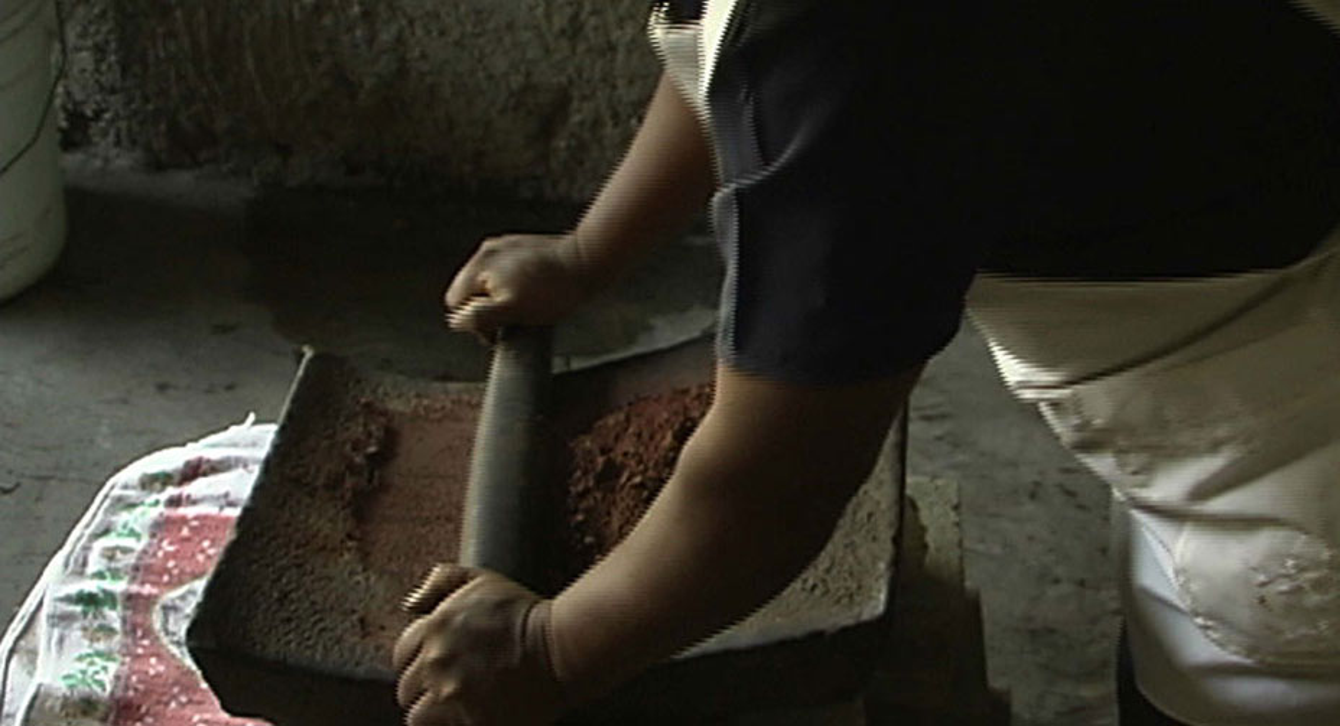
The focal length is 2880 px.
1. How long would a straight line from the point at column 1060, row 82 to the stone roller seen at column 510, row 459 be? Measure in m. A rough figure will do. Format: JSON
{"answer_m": 0.6}
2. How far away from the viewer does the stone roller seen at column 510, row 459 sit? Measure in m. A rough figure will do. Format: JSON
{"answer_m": 2.2}
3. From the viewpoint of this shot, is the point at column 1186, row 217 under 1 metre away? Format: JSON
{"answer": false}
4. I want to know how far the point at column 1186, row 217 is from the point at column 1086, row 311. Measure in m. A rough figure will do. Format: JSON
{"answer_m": 0.1}
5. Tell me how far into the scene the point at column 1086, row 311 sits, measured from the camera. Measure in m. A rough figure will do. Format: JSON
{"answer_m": 2.0}
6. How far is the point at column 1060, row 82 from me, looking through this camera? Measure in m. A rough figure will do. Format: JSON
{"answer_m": 1.8}
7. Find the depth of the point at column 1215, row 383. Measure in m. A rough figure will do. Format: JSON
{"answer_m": 2.0}
